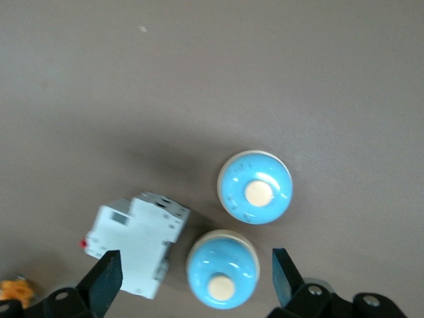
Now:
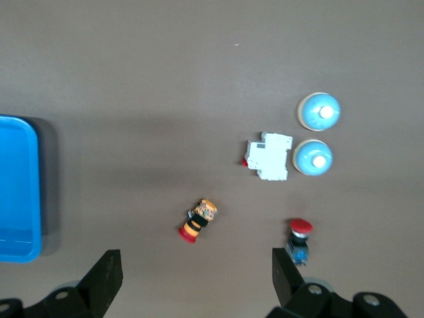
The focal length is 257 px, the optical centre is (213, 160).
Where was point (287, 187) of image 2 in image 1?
[168, 305]
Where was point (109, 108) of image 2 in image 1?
out of view
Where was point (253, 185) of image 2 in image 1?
hidden
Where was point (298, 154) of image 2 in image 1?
[196, 252]
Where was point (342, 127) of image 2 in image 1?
[294, 228]
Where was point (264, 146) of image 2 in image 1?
[124, 221]
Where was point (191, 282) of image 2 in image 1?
out of view
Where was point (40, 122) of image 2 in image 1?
out of view
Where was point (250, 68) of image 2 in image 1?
[155, 74]
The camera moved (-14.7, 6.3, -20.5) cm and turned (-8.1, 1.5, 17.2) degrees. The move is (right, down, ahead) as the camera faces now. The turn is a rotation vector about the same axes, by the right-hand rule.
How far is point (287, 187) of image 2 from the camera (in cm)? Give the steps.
In image 1: (168, 305)
Lens distortion: small
Without the rotation = (168, 305) rotated by (8.1, -1.5, -17.2) degrees = (201, 268)
Shift in x = 201 − 287 = -86 px
Pixels from centre = 201 − 213 = -12 px
Depth = (focal length × move right − pixels from centre × move ahead) ÷ shift = (257 × (-14.7) − (-12) × (-20.5)) ÷ (-86) = (-3777.9 − 246) ÷ (-86) = -4023.9 ÷ (-86) = 46.8 cm
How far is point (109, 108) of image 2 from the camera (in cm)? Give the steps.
In image 1: out of view, so can't triangulate
Estimated depth ≈ 43.7 cm
